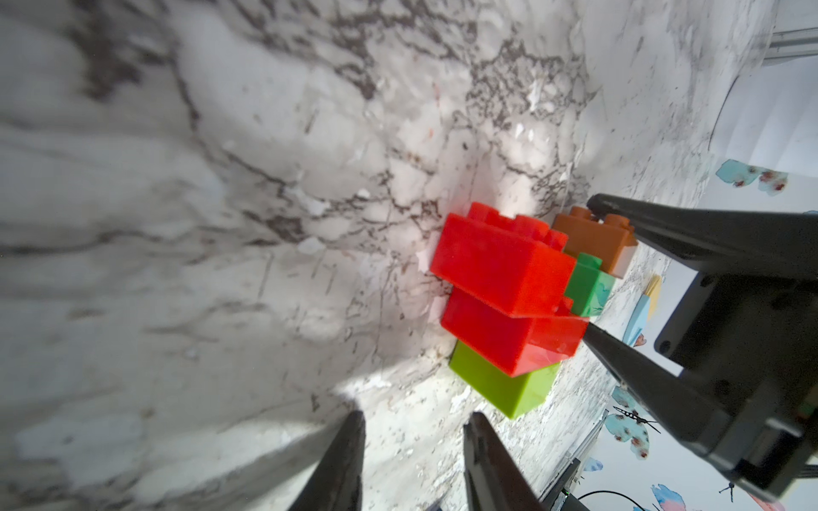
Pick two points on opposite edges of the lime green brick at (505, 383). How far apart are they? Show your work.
Real size ≈ 3.7 cm
Edge pixels: (457, 373), (547, 393)
Size in the image = √((547 - 457)² + (393 - 373)²) = 92 px
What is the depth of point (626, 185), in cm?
20.7
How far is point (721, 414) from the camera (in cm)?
10.0
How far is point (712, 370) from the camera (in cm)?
12.3
